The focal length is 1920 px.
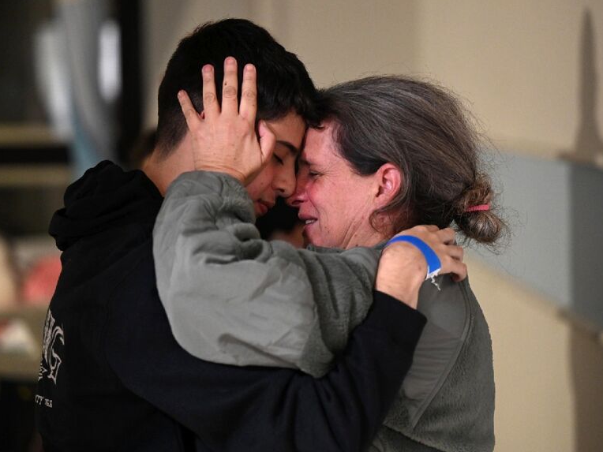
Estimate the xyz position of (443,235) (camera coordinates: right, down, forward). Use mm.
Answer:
(195, 13, 2634)

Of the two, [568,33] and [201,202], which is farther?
[568,33]

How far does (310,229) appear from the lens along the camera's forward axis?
303cm

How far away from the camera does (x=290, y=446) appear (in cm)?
228

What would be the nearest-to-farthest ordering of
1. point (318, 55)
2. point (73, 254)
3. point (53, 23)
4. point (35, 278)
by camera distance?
point (73, 254) → point (318, 55) → point (35, 278) → point (53, 23)

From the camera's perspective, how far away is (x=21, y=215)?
12714 millimetres

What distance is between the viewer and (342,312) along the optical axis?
2.37 metres

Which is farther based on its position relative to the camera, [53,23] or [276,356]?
[53,23]

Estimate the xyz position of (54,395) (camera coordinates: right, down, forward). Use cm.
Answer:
(-34, 24, 267)

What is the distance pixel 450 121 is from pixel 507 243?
0.45 m

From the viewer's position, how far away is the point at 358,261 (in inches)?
98.5

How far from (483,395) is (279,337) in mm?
553

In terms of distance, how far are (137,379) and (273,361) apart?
174 mm

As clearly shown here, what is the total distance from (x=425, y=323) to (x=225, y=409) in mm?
296

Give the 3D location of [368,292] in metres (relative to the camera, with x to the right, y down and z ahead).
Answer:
(0.08, 0.08, 2.44)

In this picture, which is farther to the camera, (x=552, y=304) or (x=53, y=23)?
(x=53, y=23)

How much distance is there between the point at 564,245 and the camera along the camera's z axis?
3732mm

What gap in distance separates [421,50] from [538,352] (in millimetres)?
717

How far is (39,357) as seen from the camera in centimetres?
788

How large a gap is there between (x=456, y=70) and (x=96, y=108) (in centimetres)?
838

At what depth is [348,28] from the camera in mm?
4247

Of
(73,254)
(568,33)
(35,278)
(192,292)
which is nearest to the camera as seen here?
(192,292)

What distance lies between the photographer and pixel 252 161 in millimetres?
2511
